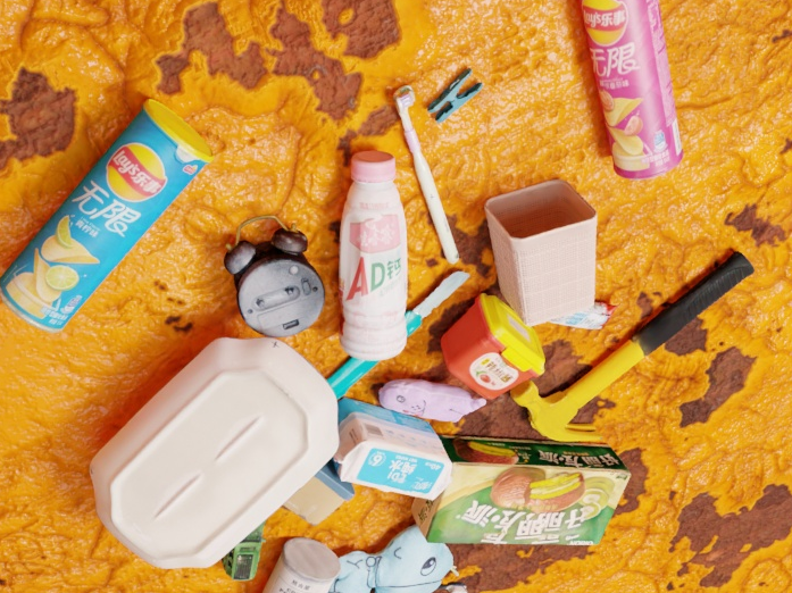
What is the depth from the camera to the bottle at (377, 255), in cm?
99.7
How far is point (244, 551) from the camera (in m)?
1.143
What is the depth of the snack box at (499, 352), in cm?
109.4
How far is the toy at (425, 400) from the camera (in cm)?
111.7
